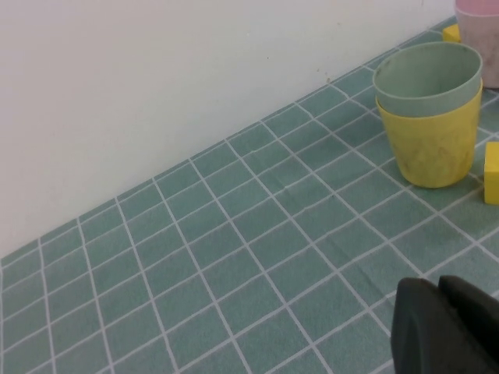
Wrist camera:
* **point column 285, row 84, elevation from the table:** 2.9 centimetres
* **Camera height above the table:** 31.0 centimetres
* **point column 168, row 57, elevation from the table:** 12.7 centimetres
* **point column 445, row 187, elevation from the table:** 0.0 centimetres
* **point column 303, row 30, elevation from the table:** 8.4 centimetres
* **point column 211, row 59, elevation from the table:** 10.3 centimetres
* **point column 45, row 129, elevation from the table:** 11.6 centimetres
